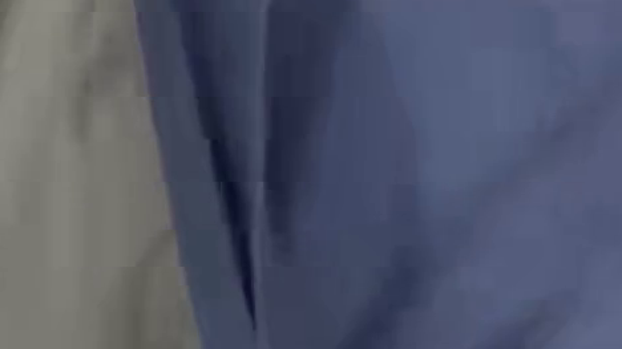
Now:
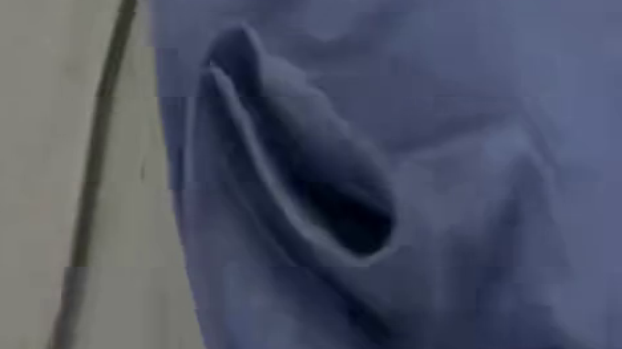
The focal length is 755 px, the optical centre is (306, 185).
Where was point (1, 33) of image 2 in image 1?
out of view
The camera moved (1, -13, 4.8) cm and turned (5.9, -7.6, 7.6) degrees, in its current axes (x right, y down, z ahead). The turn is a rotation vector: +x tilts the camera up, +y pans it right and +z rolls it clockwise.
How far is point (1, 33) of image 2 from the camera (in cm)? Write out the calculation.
Same point in image 1: out of view, so can't triangulate
Depth by eye ≈ 23.4 cm
